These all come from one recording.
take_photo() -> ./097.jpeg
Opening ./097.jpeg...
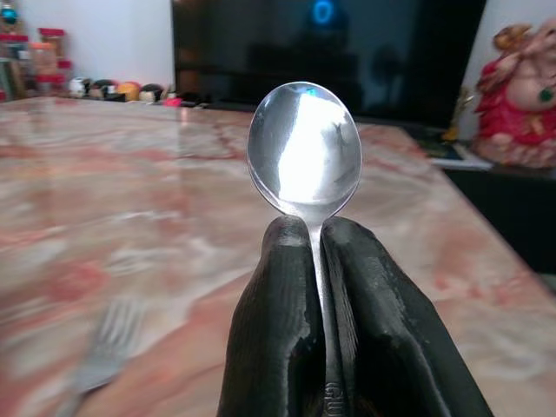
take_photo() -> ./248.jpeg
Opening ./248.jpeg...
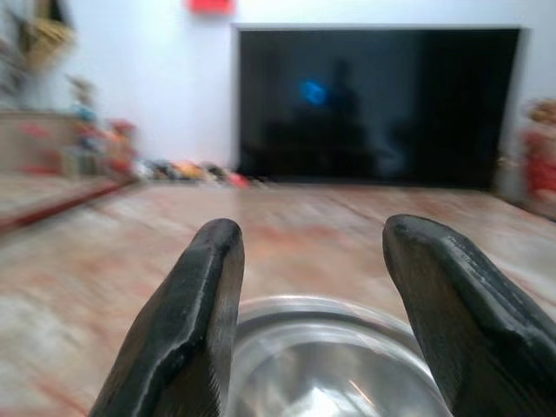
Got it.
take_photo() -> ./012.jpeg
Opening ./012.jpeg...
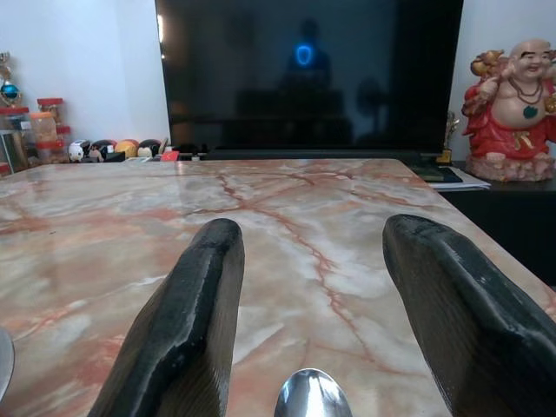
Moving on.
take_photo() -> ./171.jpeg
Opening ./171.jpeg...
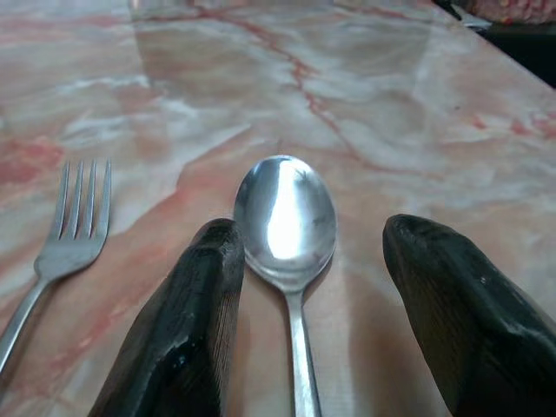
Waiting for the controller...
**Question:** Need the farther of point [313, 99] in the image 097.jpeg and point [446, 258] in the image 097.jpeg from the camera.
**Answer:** point [446, 258] in the image 097.jpeg

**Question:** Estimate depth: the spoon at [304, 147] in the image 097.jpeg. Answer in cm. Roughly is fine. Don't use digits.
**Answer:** twelve centimetres

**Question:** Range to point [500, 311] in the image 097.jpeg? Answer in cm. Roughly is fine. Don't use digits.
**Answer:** twenty-five centimetres

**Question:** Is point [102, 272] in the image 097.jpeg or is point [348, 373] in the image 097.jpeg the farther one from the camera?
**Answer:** point [102, 272] in the image 097.jpeg

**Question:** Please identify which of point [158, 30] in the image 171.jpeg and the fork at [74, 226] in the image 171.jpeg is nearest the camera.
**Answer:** the fork at [74, 226] in the image 171.jpeg

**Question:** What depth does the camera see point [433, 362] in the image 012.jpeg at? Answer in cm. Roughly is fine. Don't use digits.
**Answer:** eight centimetres

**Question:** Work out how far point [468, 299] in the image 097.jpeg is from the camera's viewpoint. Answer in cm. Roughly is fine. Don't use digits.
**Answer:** twenty-six centimetres

